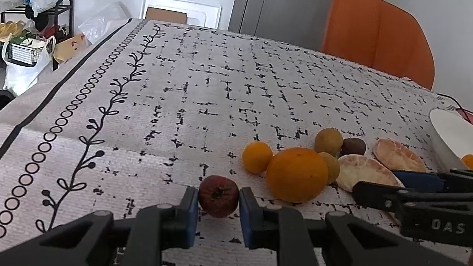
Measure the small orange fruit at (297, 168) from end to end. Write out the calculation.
True size ~ 3.9 cm
Edges: (297, 147), (297, 202)
Size in the image = 202 - 147 = 55 px
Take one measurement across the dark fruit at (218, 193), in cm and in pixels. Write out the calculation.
True size ~ 2.2 cm
Edges: (218, 175), (218, 217)
Size in the image = 217 - 175 = 42 px
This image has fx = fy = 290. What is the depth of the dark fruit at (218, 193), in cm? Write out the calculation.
Distance from the camera = focal length * true size / size in the image = 290 * 2.2 / 42 = 15.2 cm
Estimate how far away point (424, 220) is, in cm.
12.7
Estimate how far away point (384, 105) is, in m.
0.375
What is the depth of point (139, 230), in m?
0.082
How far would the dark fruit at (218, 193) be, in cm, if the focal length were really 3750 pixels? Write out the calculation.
Distance from the camera = focal length * true size / size in the image = 3750 * 2.2 / 42 = 196.4 cm
